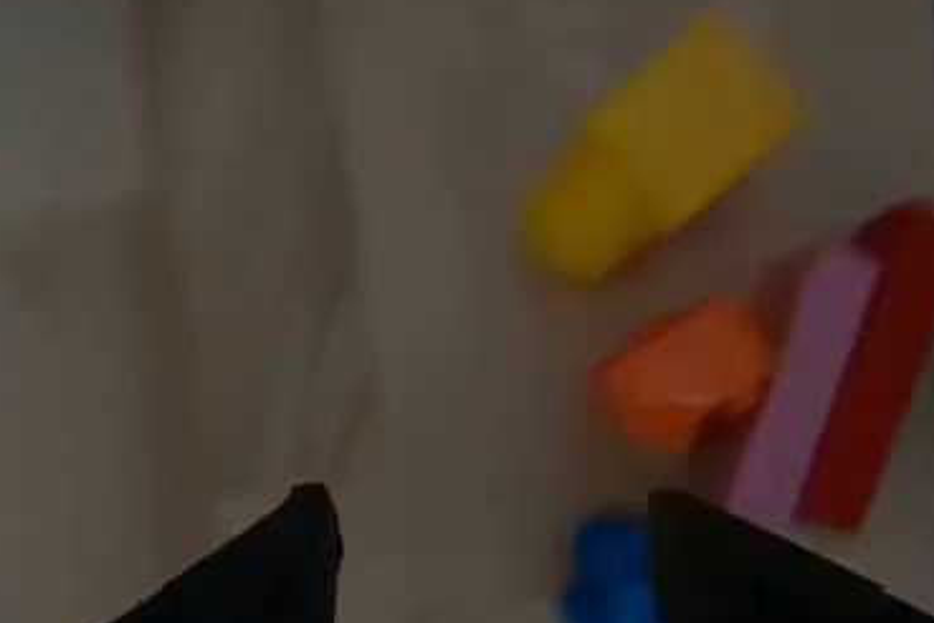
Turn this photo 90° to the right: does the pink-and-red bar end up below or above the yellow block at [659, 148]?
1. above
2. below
2
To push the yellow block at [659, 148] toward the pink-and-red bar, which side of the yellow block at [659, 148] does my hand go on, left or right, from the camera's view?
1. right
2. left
2
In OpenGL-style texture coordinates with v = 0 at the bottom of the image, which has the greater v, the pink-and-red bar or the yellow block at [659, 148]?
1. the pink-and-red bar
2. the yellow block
2
